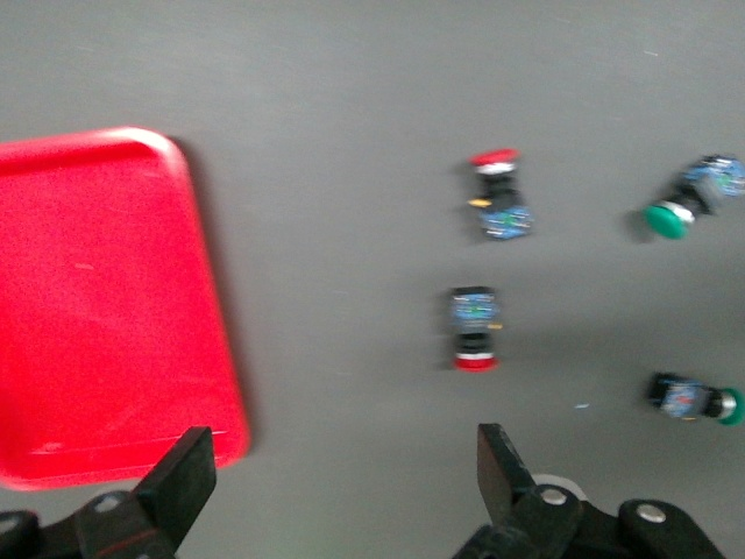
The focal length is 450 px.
- The red tray at 105,303: lateral and vertical shift needed to align the TCP in inches?
- Left by 10.1 in, up by 0.8 in
- Checking: how far is the red tray at 105,303 from my camera right now in inches?
- 17.4 in
